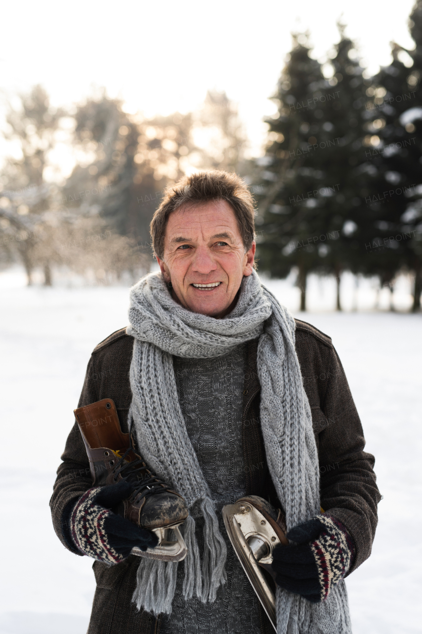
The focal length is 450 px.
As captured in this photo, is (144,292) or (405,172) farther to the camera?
(405,172)

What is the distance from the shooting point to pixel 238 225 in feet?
5.65

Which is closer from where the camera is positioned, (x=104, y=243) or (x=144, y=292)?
(x=144, y=292)

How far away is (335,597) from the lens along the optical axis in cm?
151

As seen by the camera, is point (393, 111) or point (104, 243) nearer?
point (393, 111)

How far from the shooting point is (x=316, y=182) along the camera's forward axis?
14.7 m

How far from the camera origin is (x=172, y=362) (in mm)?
1692

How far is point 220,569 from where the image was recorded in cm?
149

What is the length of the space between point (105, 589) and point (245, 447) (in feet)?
2.30

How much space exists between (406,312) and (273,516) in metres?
15.6

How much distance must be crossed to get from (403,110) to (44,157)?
12864 millimetres

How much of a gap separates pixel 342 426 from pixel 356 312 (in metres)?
14.4

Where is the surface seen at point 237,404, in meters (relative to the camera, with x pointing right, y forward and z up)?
(0.10, 1.65, -0.32)

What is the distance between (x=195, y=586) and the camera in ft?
4.90

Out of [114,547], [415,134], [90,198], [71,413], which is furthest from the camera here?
[90,198]

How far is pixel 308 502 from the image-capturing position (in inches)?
60.6

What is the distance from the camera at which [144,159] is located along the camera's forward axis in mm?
28547

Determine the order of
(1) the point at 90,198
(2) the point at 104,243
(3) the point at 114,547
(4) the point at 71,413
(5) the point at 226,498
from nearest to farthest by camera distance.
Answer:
(3) the point at 114,547
(5) the point at 226,498
(4) the point at 71,413
(2) the point at 104,243
(1) the point at 90,198

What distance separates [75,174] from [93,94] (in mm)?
4036

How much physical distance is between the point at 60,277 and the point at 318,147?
14491 millimetres

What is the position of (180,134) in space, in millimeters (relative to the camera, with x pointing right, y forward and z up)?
(-1784, 25969, 10592)

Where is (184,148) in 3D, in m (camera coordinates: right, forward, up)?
(-1.58, 26.41, 9.90)

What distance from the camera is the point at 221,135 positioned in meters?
17.5
